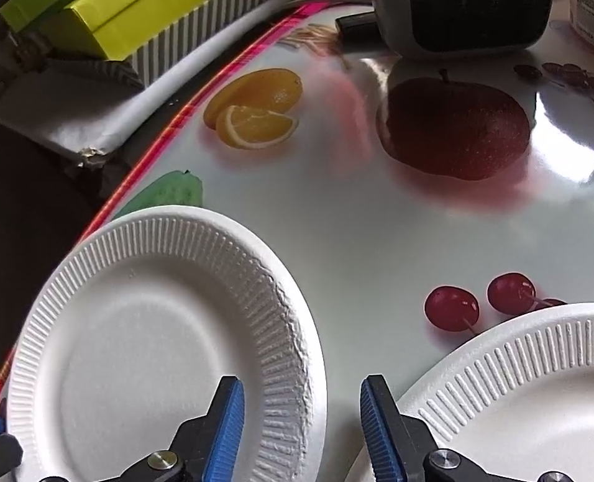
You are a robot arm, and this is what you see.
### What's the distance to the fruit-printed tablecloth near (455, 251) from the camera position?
~14.5 cm.

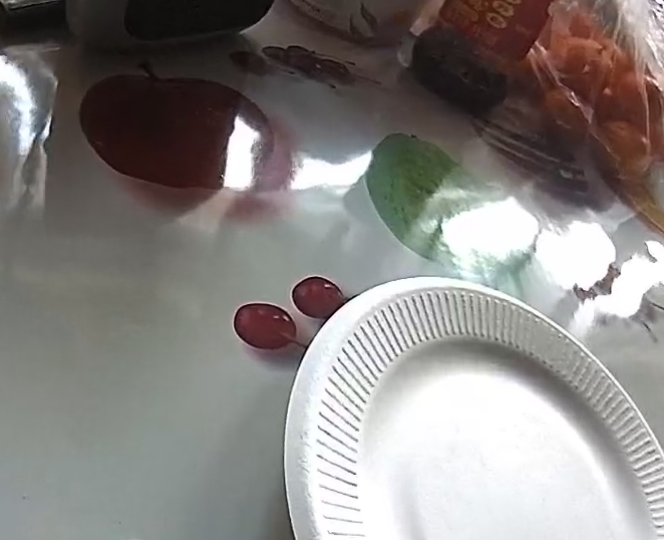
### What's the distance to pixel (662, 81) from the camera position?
~40.1 cm.

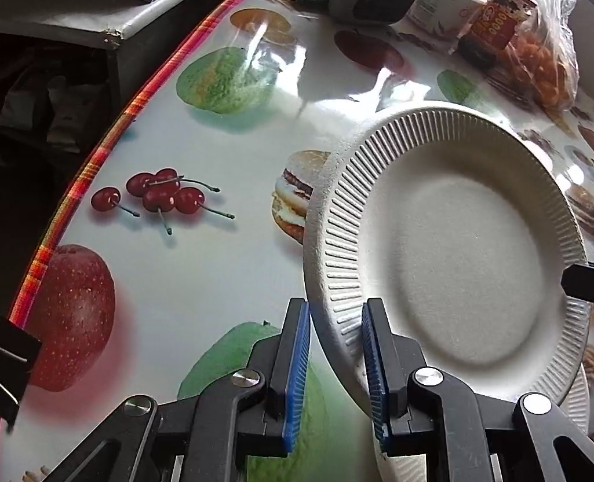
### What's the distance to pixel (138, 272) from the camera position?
~17.6 cm.

